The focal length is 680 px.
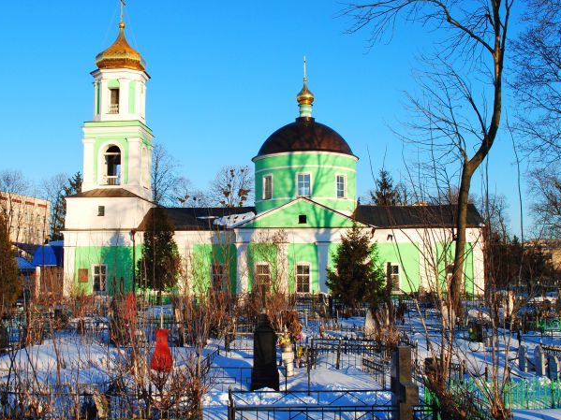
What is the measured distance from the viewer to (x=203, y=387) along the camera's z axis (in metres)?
9.88

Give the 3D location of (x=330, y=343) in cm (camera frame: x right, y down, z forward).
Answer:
(124, 336, 1728)

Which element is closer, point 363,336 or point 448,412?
point 448,412

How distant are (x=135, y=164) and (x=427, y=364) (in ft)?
89.5

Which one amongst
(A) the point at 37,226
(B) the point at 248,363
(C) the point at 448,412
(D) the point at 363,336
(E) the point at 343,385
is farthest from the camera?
(A) the point at 37,226

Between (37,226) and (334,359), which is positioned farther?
(37,226)

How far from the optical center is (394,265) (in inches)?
1436

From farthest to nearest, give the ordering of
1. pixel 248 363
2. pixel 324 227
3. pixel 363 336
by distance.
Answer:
1. pixel 324 227
2. pixel 363 336
3. pixel 248 363

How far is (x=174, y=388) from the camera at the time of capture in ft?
31.4

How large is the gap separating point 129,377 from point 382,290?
17654 millimetres

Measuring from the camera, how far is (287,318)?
19.7 meters

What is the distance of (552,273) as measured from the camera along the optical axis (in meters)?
29.2

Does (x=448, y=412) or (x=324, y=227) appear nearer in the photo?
(x=448, y=412)

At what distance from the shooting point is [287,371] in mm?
15334

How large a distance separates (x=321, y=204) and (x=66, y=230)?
1362cm

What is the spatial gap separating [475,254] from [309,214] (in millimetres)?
8618

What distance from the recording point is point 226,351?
17675 mm

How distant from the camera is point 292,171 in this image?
37080 mm

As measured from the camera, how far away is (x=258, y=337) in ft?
44.1

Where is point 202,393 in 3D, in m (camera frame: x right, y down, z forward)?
(-1.10, 2.60, 9.62)

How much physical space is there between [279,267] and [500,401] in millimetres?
25654

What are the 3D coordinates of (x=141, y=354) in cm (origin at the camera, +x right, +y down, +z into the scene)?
(-215, 223, 1046)

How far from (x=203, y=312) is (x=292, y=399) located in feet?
8.68
